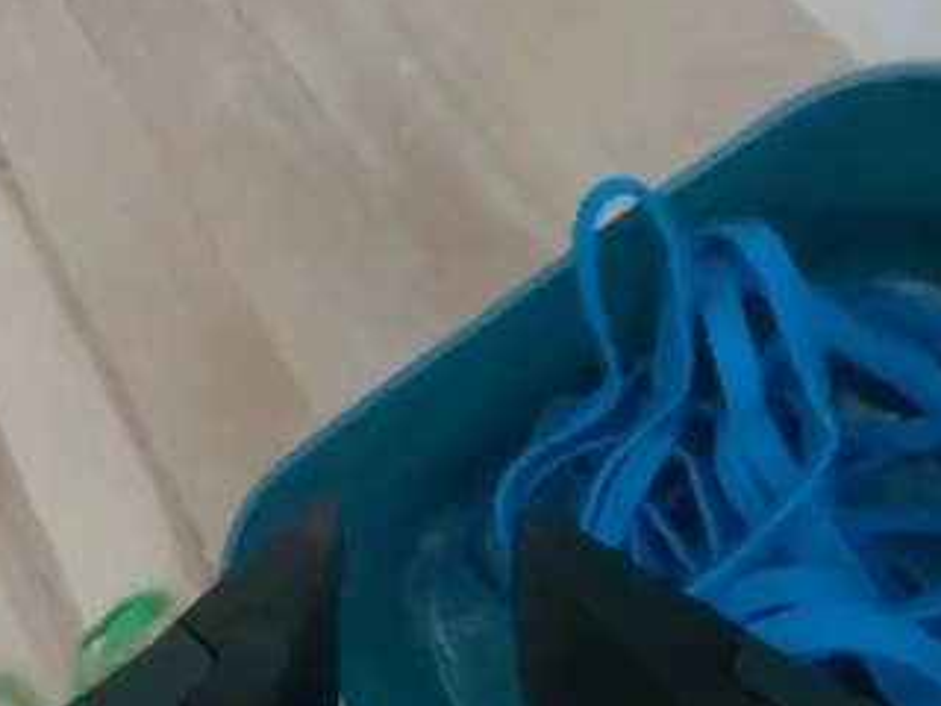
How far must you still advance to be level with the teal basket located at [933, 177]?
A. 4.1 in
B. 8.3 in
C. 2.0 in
C.
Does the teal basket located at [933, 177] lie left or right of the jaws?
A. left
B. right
B.
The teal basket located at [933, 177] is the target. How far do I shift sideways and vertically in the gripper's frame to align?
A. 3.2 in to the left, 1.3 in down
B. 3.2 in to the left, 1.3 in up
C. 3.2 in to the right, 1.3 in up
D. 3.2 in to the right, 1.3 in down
C.
